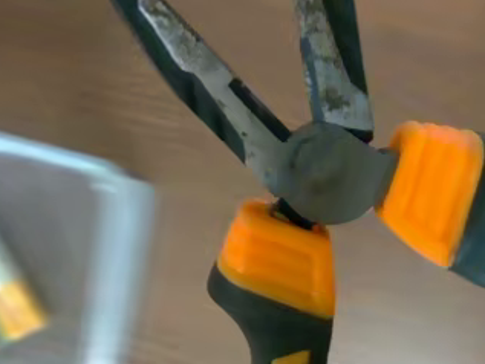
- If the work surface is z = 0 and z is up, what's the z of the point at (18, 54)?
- 0.0 cm
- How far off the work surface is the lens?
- 33.2 cm
